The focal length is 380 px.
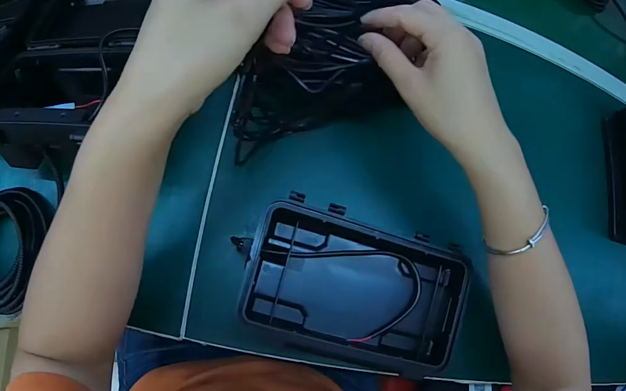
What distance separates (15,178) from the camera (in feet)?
1.066

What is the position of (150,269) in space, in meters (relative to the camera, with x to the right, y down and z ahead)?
(-0.153, 0.068, 0.331)

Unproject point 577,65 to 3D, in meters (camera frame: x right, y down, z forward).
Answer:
(0.367, -0.195, 0.414)

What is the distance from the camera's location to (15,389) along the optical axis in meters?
0.164

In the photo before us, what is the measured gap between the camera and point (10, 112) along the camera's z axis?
9.47 inches

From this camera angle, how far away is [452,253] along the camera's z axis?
29.3 cm

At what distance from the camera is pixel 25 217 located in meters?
0.304

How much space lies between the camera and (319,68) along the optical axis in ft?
1.122

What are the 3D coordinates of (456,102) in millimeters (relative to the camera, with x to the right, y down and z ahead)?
(93, -63, 232)

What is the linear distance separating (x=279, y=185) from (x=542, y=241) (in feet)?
0.763

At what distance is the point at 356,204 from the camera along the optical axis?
1.181 ft

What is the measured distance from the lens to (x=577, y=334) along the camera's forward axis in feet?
0.762

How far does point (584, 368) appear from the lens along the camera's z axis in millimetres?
229
